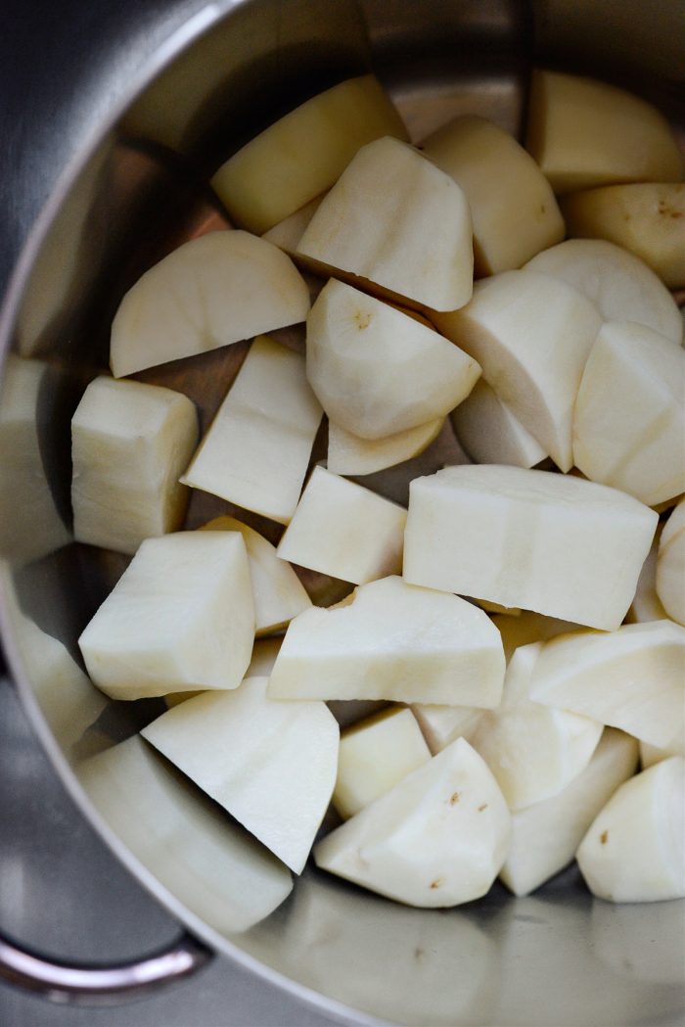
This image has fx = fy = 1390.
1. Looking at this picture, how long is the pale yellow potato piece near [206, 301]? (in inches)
1.8
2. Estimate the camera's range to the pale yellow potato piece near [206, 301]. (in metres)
0.332
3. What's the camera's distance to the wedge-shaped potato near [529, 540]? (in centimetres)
32.0
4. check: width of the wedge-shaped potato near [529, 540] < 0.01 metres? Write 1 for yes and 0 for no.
0
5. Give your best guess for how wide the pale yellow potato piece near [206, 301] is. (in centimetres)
2.6
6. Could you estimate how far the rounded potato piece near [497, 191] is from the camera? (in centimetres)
33.6
